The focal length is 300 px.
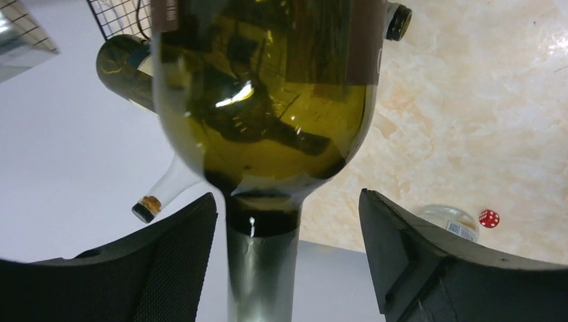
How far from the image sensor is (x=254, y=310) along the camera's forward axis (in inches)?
4.48

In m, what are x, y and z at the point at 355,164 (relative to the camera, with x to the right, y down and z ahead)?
(0.116, 0.005, 0.479)

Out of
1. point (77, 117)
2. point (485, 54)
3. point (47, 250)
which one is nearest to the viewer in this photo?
point (485, 54)

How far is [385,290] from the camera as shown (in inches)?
4.39

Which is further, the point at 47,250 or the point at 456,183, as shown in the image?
the point at 47,250

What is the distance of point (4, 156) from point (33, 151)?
35 mm

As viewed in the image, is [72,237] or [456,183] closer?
[456,183]

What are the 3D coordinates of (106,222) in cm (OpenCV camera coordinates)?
(-33.9, 11.8, 57.2)

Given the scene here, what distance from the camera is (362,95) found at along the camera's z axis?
0.281 feet

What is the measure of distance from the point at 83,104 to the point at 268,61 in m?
0.61

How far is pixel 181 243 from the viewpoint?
9.8 cm

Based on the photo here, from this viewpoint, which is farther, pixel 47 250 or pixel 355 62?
pixel 47 250

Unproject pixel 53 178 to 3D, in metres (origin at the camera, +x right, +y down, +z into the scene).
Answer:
(-0.398, 0.030, 0.520)

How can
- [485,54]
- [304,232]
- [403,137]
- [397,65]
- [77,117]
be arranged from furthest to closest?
[304,232]
[77,117]
[403,137]
[397,65]
[485,54]

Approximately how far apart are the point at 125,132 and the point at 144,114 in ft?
0.18

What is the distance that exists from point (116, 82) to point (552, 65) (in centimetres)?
43.1

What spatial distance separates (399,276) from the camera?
9.8 centimetres

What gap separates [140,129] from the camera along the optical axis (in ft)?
2.05

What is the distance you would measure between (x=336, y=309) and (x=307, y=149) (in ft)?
2.19

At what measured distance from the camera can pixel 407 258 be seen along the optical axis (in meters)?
0.09

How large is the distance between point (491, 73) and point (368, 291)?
52.3 cm

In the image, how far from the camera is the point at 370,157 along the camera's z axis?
45.0cm

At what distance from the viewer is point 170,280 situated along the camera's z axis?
0.09 metres
